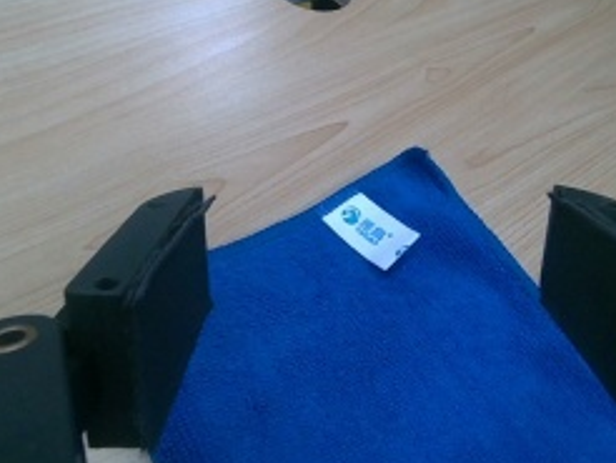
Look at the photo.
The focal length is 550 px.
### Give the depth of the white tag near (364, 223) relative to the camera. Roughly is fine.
The camera is separated from the white tag near (364, 223) by 0.22m.

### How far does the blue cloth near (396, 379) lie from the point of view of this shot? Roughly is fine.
The distance between the lens and the blue cloth near (396, 379) is 0.19m.

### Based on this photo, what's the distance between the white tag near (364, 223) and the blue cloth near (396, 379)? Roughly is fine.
The estimated distance from the blue cloth near (396, 379) to the white tag near (364, 223) is 0.06m.

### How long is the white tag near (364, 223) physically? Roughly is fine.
In real life, the white tag near (364, 223) is about 0.03m long.

